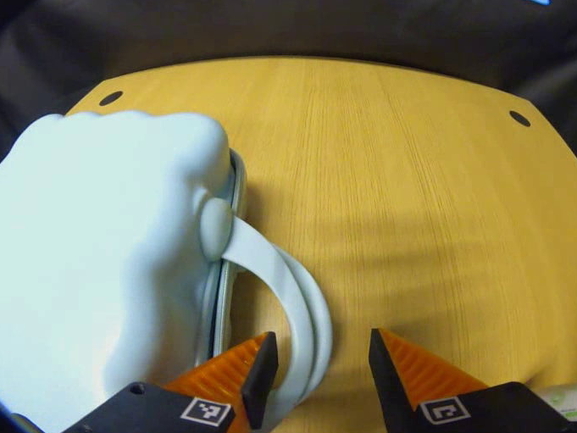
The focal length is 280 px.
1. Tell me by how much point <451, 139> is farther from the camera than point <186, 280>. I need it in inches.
Point <451, 139> sits 6.1 in further back.
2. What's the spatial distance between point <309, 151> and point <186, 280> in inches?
That's roughly 7.7 in.
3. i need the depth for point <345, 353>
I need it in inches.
I'd say 6.4 in.
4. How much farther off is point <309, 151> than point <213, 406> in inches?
Looks like 8.3 in.
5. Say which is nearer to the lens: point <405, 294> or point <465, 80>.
Point <405, 294> is the nearer one.
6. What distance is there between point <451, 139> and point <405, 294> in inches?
My estimate is 9.5 in.
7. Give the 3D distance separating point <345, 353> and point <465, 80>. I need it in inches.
About 24.0 in.
